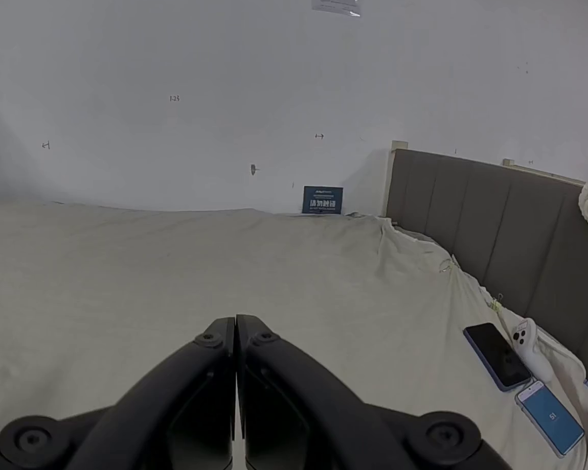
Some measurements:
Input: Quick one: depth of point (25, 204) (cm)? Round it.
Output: 86 centimeters.
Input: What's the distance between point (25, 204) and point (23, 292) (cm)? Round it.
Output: 78 centimeters.
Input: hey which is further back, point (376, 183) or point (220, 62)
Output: Point (376, 183).
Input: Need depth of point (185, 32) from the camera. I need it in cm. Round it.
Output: 91 centimeters.
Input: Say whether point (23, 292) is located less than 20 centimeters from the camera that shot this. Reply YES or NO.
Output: NO.
